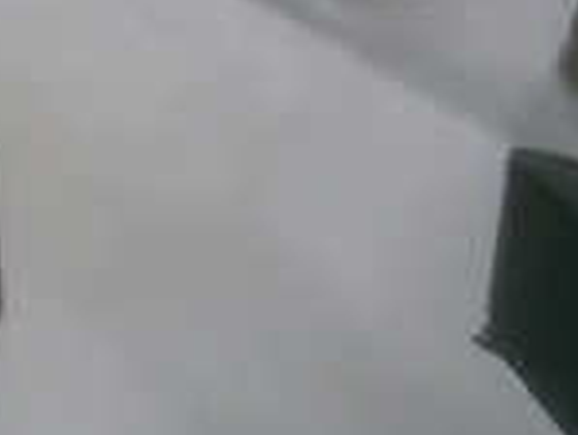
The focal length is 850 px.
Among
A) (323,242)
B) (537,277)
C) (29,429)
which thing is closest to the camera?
(537,277)

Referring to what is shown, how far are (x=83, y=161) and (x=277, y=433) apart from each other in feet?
0.270

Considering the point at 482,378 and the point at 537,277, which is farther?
the point at 482,378

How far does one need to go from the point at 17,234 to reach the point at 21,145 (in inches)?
1.03

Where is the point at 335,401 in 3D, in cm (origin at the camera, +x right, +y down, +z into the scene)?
(0.9, 3.8, 18.1)

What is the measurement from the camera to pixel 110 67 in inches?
8.79

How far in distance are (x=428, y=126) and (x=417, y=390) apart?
6.6 cm

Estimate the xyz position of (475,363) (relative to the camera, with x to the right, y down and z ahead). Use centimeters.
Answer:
(3.8, 3.0, 18.6)

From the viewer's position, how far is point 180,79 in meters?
0.221

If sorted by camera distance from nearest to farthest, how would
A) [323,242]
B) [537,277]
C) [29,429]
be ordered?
[537,277]
[29,429]
[323,242]

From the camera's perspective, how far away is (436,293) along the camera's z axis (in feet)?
0.634

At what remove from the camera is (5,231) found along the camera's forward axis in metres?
0.200

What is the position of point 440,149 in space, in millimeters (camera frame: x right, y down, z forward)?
(36, -17, 210)

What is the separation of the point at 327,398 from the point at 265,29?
10.2 cm

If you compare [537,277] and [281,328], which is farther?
[281,328]

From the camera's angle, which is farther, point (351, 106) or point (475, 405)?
point (351, 106)

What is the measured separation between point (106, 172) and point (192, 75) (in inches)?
1.42

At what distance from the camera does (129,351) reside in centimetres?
18.6

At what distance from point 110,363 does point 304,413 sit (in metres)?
0.043

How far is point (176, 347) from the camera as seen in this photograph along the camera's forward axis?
18.7cm

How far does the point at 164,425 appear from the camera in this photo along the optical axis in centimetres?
17.9

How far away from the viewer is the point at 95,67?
0.733 feet

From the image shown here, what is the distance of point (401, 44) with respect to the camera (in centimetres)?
22.6
